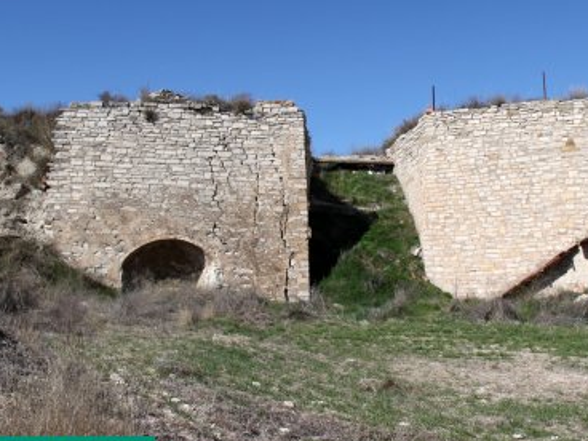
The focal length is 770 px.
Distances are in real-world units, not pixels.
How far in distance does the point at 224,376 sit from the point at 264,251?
333 inches

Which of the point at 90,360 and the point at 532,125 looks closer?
the point at 90,360

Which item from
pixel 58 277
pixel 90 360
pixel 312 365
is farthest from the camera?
pixel 58 277

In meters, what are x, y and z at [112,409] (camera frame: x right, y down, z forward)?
(-1.16, 1.22, 5.10)

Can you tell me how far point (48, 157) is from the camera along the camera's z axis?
17.5 m

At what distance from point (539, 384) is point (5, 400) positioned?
606 cm

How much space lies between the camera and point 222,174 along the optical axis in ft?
56.6

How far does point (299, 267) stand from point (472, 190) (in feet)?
14.0

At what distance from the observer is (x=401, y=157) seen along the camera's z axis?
20010mm

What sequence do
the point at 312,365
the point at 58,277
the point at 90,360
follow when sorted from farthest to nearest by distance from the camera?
the point at 58,277, the point at 312,365, the point at 90,360

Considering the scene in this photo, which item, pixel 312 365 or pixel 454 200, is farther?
pixel 454 200

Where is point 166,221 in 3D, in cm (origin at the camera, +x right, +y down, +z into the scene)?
(-272, 1, 1681)

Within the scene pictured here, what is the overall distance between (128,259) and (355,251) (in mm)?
5093

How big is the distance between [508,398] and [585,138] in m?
10.1

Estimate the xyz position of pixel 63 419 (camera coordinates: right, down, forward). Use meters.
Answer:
(-1.16, 1.00, 4.02)

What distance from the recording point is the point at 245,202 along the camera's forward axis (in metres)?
17.1

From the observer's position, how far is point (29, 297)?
13.0m

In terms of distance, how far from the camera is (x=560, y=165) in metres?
16.5

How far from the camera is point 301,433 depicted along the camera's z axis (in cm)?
600

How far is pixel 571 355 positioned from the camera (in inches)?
426

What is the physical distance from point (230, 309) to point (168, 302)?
3.95 feet

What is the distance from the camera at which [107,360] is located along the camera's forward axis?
841 cm
